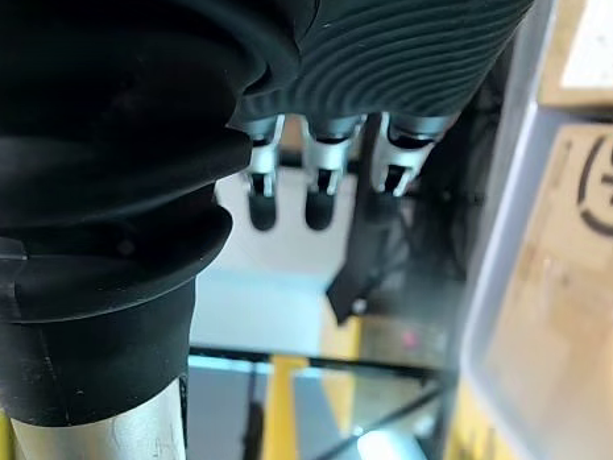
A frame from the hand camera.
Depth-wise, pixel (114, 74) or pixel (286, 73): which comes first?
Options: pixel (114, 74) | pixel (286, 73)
pixel (114, 74)
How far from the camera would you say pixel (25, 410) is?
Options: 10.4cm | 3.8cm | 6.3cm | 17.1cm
6.3cm
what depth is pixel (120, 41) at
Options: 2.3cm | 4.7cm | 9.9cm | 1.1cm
4.7cm
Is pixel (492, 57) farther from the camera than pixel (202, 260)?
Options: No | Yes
Yes
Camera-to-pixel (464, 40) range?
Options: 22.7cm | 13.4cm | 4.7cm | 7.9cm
7.9cm
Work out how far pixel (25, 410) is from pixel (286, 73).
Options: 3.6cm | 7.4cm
7.4cm
